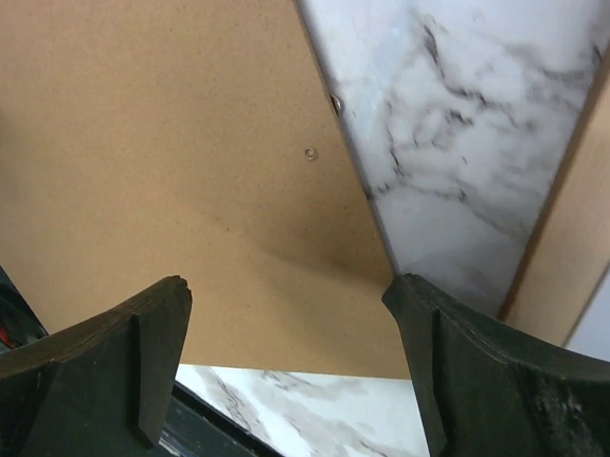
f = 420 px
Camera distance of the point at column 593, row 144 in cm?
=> Roughly 10.4cm
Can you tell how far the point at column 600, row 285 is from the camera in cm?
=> Roughly 11.9cm
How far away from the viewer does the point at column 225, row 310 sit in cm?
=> Roughly 20.8cm
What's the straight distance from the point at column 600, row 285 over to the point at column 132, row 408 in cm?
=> Roughly 13.2cm
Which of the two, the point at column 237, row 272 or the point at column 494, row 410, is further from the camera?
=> The point at column 237, row 272
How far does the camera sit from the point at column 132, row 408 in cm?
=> Roughly 10.0cm
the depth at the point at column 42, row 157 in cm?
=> Roughly 22.2cm
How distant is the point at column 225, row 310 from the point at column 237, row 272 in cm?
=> Roughly 2.9cm
